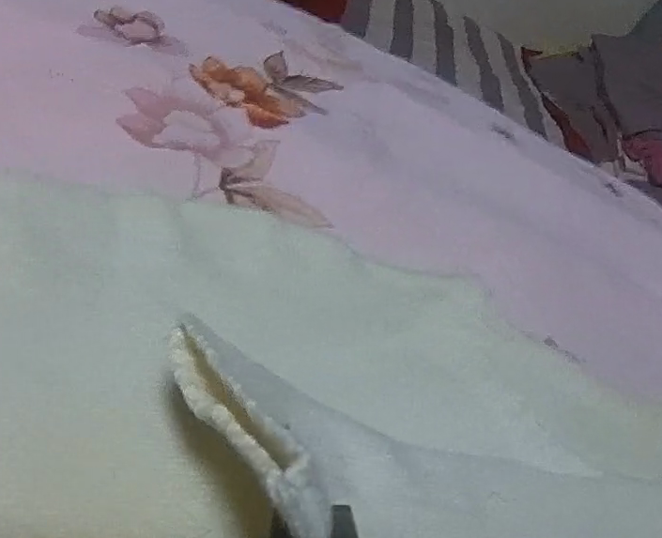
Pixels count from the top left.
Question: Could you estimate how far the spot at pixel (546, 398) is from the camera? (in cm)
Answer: 27 centimeters

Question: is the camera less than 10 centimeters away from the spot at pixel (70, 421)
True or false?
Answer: false

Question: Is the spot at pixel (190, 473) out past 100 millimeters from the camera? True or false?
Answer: true

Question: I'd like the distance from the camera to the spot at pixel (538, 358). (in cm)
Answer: 29 centimeters

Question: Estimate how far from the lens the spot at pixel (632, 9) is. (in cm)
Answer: 175 centimeters

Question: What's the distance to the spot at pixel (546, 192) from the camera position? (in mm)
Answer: 416 millimeters

